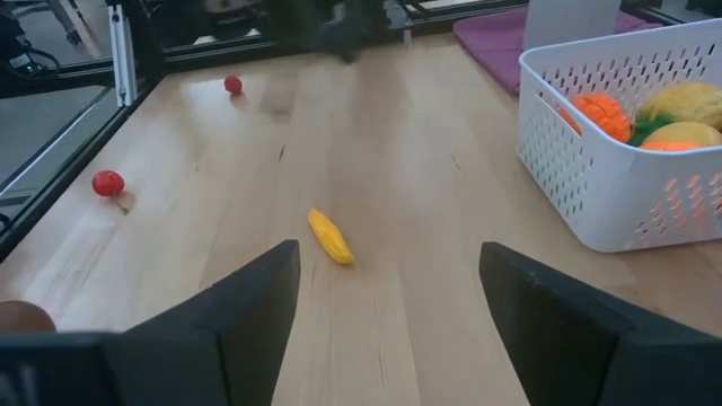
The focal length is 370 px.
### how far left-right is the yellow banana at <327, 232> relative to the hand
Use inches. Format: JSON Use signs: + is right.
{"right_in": -1.3}

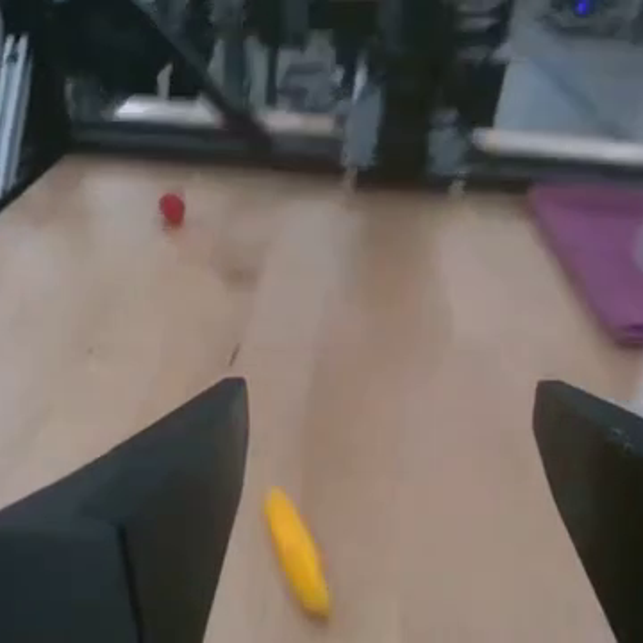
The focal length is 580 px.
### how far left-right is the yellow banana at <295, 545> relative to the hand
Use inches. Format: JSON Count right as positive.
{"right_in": -1.0}

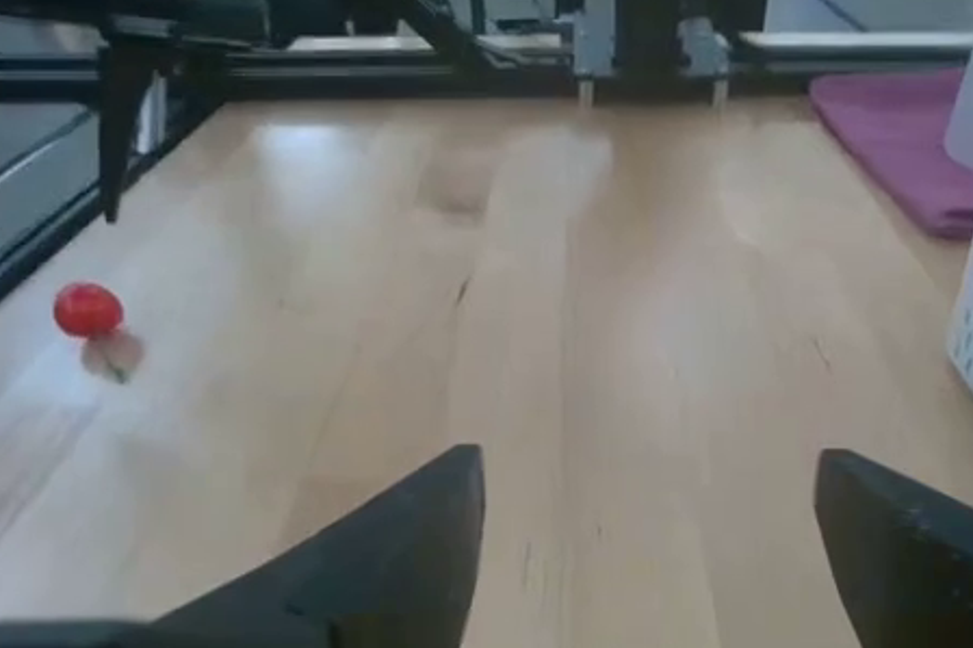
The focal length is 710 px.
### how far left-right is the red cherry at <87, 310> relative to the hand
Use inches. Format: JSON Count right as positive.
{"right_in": -9.2}

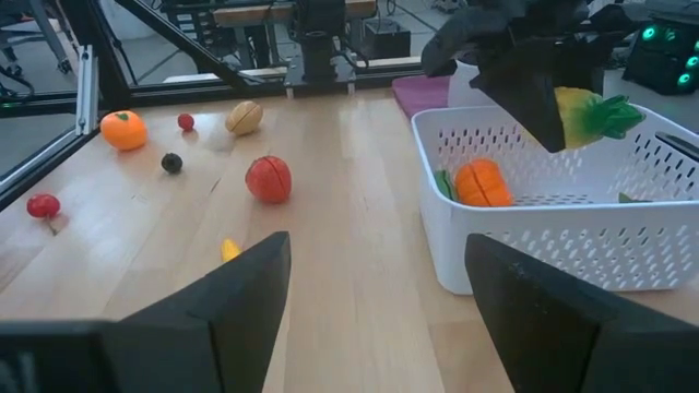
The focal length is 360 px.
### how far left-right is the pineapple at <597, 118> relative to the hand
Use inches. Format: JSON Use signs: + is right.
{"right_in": 6.2}

